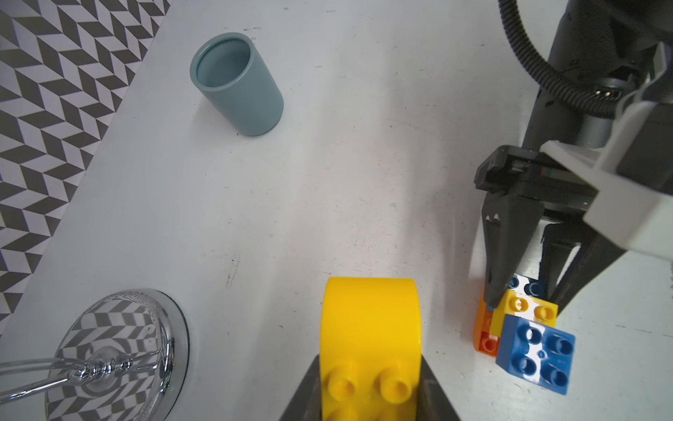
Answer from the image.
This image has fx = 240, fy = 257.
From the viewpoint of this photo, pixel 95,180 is 0.339 m away.
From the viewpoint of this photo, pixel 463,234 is 0.230 m away.
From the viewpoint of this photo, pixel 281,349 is 0.231 m away.
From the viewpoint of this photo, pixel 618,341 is 0.191 m away.
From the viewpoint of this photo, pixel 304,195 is 0.270 m away.
